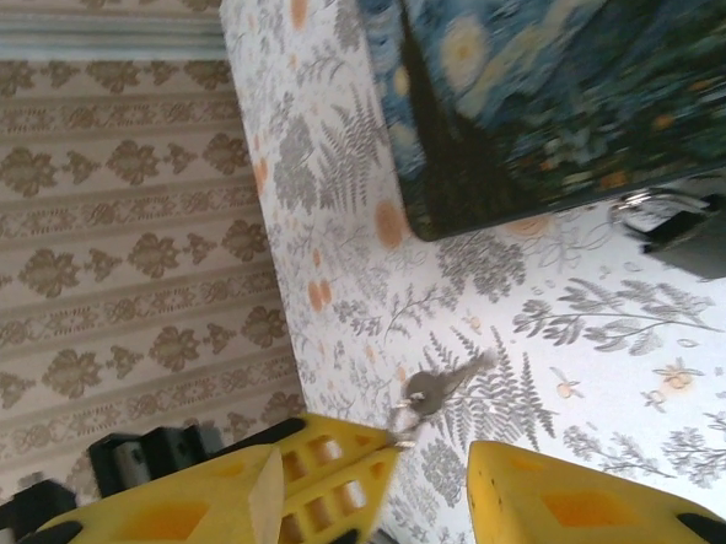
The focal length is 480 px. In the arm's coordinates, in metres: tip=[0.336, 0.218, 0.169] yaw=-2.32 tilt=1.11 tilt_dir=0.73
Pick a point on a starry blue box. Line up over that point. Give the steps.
Starry blue box: pixel (526, 97)
Where the gripper would land: right of the picture
Error right in the picture ≈ -0.049 m
Error up in the picture ≈ 0.066 m
Picture right, in the arm's axes = (cos(yaw), sin(yaw)) = (cos(-2.32), sin(-2.32)) = (-0.681, -0.732)
Picture up, in the arm's axes = (-sin(yaw), cos(yaw)) = (0.732, -0.681)
Move = error right × picture right + error up × picture up = -0.049 × (-0.681, -0.732) + 0.066 × (0.732, -0.681) = (0.082, -0.009) m
Target = tip + move = (0.336, 0.218) + (0.082, -0.009) = (0.418, 0.209) m
Distance to move = √(0.082² + (-0.009)²) = 0.082 m
Lined up before moving (within 0.02 m)? 0.082 ≥ 0.02, so no
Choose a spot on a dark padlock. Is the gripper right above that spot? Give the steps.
Dark padlock: pixel (711, 238)
Where the gripper would land: right of the picture
Error right in the picture ≈ -0.016 m
Error up in the picture ≈ 0.023 m
Picture right, in the arm's axes = (cos(yaw), sin(yaw)) = (cos(-2.32), sin(-2.32)) = (-0.681, -0.732)
Picture up, in the arm's axes = (-sin(yaw), cos(yaw)) = (0.732, -0.681)
Move = error right × picture right + error up × picture up = -0.016 × (-0.681, -0.732) + 0.023 × (0.732, -0.681) = (0.028, -0.004) m
Target = tip + move = (0.336, 0.218) + (0.028, -0.004) = (0.364, 0.214) m
Distance to move = √(0.028² + (-0.004)²) = 0.028 m
Lined up (within 0.02 m)? 0.028 ≥ 0.02, so no
